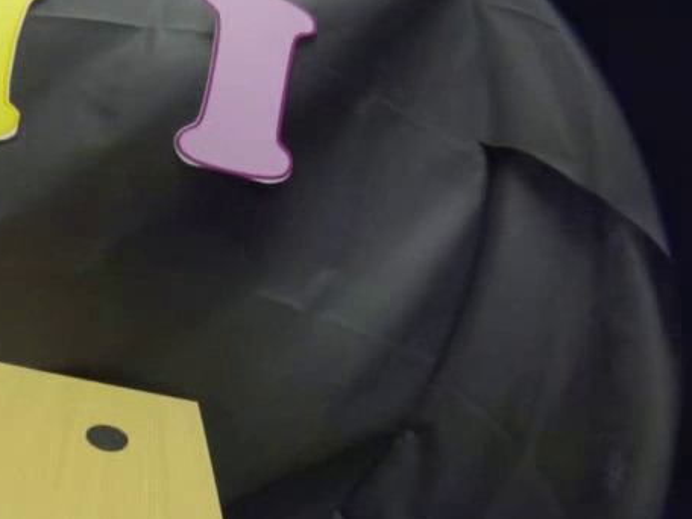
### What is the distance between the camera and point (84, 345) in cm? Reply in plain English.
Point (84, 345) has a depth from the camera of 64.7 cm.

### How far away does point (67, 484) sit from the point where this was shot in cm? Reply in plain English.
The estimated depth of point (67, 484) from the camera is 42.5 cm.

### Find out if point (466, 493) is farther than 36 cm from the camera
yep

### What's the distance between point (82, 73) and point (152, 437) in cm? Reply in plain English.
From point (82, 73) to point (152, 437) it is 57.1 cm.

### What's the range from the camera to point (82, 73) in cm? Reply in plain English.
Seen from the camera, point (82, 73) lies at a depth of 56.2 cm.

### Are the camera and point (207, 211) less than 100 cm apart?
yep

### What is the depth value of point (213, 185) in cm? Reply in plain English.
The depth at point (213, 185) is 66.0 cm.

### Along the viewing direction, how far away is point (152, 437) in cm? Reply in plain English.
From the viewpoint of this photo, point (152, 437) is 59.2 cm away.

